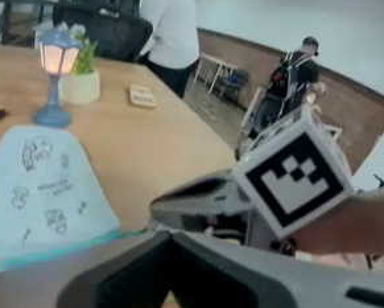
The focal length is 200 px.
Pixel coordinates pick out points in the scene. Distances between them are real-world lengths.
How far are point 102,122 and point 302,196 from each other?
1.292 ft

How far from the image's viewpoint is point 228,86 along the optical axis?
407.8 cm

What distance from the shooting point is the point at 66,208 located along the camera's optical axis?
19.5cm

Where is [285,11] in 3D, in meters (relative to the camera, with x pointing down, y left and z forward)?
(-2.634, -1.837, 3.054)

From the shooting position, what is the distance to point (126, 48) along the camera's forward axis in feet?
3.139

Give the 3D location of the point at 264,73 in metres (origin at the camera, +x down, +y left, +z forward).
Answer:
(-1.551, -1.447, 3.618)

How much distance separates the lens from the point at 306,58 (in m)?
1.875

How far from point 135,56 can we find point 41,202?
3.488 feet

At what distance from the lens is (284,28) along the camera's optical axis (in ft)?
10.334

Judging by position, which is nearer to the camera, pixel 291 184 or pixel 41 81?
pixel 291 184

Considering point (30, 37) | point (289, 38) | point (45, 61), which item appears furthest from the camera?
point (289, 38)

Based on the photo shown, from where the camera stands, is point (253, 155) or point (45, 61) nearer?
point (253, 155)

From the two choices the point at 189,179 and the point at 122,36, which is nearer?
the point at 189,179

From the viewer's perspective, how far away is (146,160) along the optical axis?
352mm

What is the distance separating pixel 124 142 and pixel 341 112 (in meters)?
3.436

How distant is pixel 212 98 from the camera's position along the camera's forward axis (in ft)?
13.112

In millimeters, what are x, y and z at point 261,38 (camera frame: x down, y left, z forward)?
(-2274, -1452, 3532)

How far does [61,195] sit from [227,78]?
4.302 meters

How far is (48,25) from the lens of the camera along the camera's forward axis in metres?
1.429

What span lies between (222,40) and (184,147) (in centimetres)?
483.8

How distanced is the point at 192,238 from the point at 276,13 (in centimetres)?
446.2

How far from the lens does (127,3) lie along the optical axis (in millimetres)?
771

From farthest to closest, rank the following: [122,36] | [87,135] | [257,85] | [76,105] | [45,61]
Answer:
1. [257,85]
2. [122,36]
3. [76,105]
4. [87,135]
5. [45,61]
